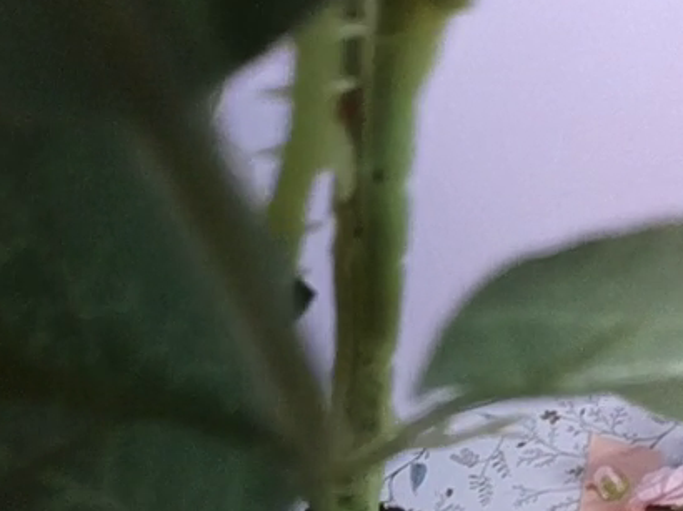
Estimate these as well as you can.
Quick one: how much further out is point <545, 175> than point <577, 27>?
Answer: 6.2 centimetres
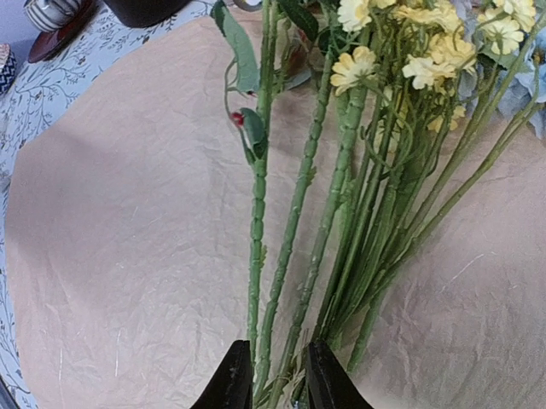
Quick one: how much further out is point <186, 137> than point <378, 282>?
Answer: 6.0 centimetres
